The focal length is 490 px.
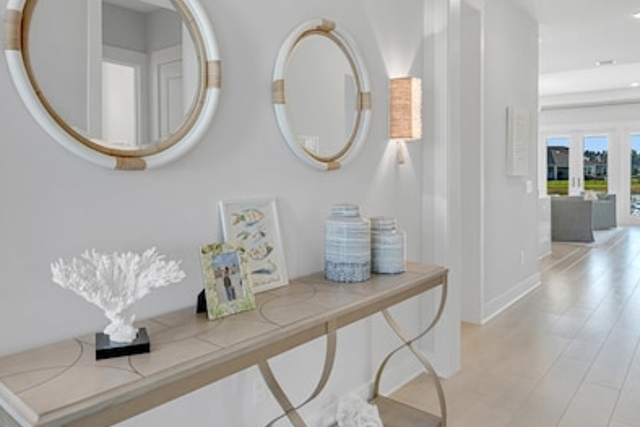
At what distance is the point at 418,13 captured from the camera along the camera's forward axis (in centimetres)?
284

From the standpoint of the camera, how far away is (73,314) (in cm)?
138

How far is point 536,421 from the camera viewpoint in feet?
8.31

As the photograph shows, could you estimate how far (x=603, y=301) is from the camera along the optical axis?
469 centimetres

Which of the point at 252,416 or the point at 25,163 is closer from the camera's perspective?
the point at 25,163

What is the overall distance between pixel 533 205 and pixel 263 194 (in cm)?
394

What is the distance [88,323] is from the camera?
4.65 feet

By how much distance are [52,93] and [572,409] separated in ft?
9.10

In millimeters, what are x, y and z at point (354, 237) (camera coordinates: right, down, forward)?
(137, 94, 2018)

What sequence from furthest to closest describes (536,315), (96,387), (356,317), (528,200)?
(528,200) → (536,315) → (356,317) → (96,387)

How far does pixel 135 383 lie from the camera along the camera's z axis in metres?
1.10

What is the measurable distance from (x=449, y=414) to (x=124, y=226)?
6.30 feet

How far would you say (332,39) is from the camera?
2.21 m

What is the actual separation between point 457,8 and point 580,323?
2.64m

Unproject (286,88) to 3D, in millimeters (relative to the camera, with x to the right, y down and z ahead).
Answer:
(-142, -521, 1994)

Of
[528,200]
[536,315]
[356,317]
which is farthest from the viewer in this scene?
[528,200]

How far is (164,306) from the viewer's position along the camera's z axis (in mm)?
1606

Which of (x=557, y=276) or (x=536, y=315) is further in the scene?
(x=557, y=276)

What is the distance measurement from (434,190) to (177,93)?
1.76 m

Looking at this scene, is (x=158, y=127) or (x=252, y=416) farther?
(x=252, y=416)

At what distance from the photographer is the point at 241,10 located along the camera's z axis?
179 centimetres

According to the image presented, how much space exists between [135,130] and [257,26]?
682 mm

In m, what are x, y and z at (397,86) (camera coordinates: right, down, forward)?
(0.40, -0.67, 2.55)
